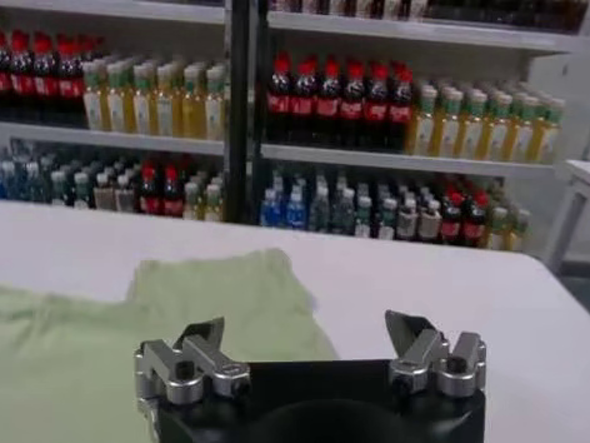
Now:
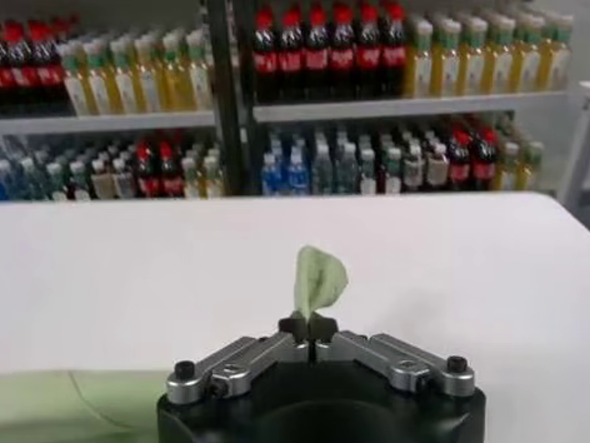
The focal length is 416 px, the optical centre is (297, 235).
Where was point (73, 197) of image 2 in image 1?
[72, 205]
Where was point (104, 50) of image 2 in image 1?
[126, 72]
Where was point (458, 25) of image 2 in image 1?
[460, 94]
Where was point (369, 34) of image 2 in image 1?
[378, 91]
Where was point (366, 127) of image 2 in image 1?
[366, 175]
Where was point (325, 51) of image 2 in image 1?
[335, 101]
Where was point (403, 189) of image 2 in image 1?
[395, 238]
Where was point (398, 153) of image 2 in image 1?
[393, 203]
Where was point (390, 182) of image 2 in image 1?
[383, 230]
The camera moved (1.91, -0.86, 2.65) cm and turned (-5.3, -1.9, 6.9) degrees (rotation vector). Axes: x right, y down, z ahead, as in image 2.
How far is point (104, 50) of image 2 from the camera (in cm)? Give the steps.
Same point in image 1: (126, 72)
Lens distortion: small
With the camera's turn undone = (126, 72) rotated by (5.3, 1.9, -6.9) degrees = (115, 50)
Parallax in x = 115 - 104 = 11 px
Pixels from centre = 115 - 297 = -182 px
Depth = (focal length × move right - pixels from centre × move ahead) / parallax = (416 × 1.91 - (-182) × 2.65) / 11 = (794.56 - (-482.3)) / 11 = 1276.86 / 11 = 116.1 cm
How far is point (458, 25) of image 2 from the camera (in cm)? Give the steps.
Same point in image 1: (460, 94)
Lens distortion: small
With the camera's turn undone = (460, 94) rotated by (5.3, 1.9, -6.9) degrees = (461, 27)
Parallax in x = 461 - 458 = 3 px, too small to triangulate
Estimated depth ≈ 108.0 cm
